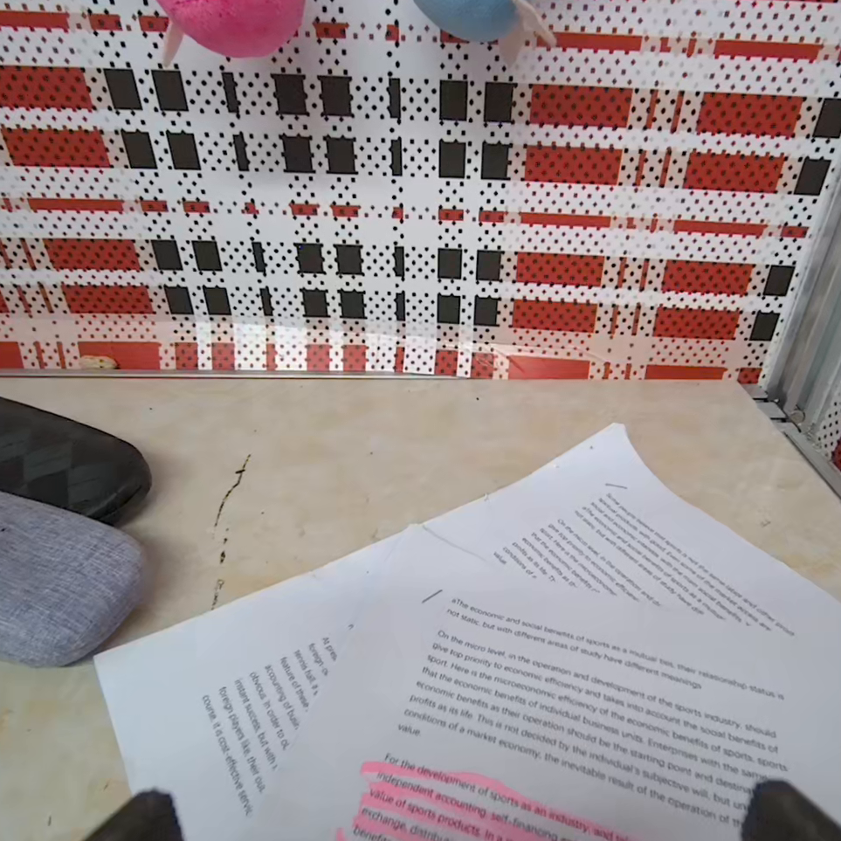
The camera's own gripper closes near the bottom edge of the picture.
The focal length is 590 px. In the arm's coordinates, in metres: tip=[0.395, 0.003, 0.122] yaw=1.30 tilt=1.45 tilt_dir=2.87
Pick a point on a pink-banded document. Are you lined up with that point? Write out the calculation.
Pink-banded document: pixel (608, 706)
Spot straight below the gripper: below the picture
Error right in the picture ≈ 0.066 m
Error up in the picture ≈ 0.110 m
Picture right, in the arm's axes = (cos(yaw), sin(yaw)) = (cos(1.30), sin(1.30)) = (0.267, 0.964)
Picture up, in the arm's axes = (-sin(yaw), cos(yaw)) = (-0.964, 0.267)
Move = error right × picture right + error up × picture up = 0.066 × (0.267, 0.964) + 0.110 × (-0.964, 0.267) = (-0.088, 0.093) m
Target = tip + move = (0.395, 0.003) + (-0.088, 0.093) = (0.307, 0.096) m
Distance to move = √((-0.088)² + 0.093²) = 0.128 m
Lined up (within 0.02 m)? 0.128 ≥ 0.02, so no
